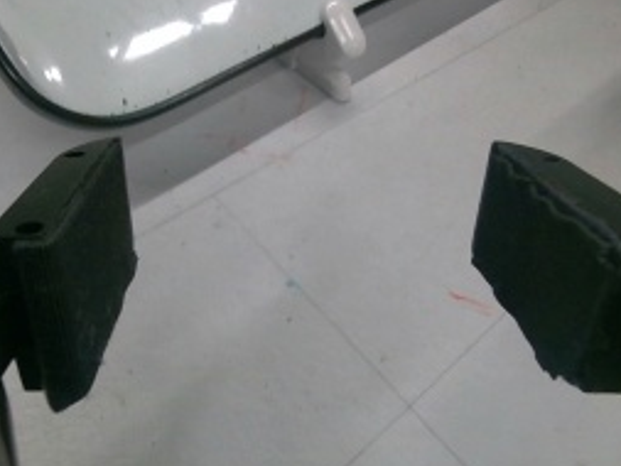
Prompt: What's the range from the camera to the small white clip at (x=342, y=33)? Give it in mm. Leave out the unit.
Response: 195

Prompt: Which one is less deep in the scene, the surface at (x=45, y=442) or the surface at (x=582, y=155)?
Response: surface at (x=45, y=442)

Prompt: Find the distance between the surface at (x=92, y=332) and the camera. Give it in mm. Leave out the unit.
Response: 84

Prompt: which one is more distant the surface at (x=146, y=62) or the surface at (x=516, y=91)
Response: surface at (x=516, y=91)

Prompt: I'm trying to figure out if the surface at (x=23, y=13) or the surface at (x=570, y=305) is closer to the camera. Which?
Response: surface at (x=570, y=305)

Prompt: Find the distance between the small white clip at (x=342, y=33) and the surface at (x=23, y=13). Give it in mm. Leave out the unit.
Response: 106

